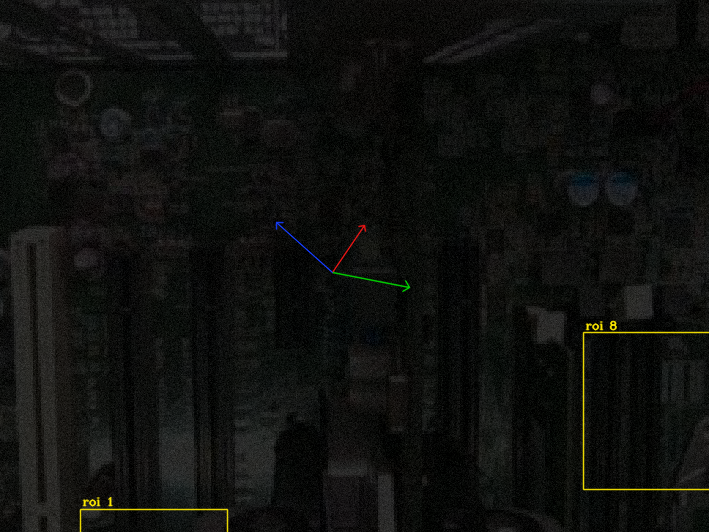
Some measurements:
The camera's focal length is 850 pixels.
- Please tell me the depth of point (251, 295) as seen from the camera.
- It's 215mm away.
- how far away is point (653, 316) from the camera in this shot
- Maybe 209mm.
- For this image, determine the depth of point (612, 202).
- Looks like 210mm.
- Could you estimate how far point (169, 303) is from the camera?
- The camera is 213mm from point (169, 303).
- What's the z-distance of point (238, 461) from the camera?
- The camera is 220mm from point (238, 461).
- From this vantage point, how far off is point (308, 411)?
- Depth: 219mm.
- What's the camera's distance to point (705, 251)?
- The camera is 221mm from point (705, 251).
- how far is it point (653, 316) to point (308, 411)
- Around 88mm, point to point.
